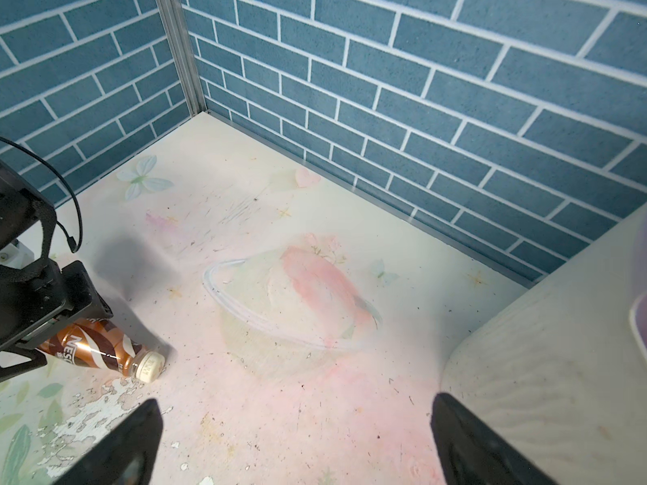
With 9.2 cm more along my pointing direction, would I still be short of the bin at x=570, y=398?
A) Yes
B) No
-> B) No
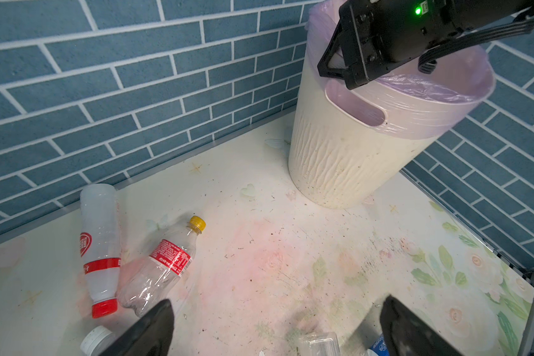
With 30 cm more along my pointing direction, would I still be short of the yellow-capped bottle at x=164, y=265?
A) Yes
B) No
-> B) No
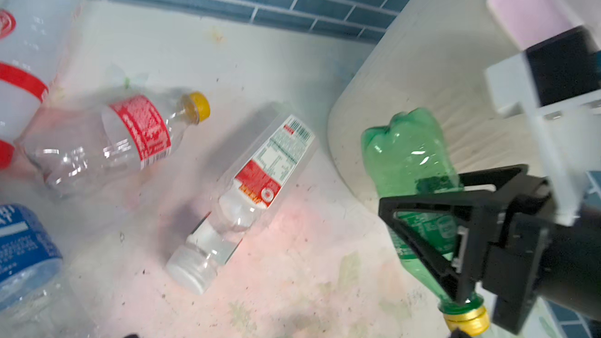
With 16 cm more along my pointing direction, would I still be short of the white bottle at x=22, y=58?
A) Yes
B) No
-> A) Yes
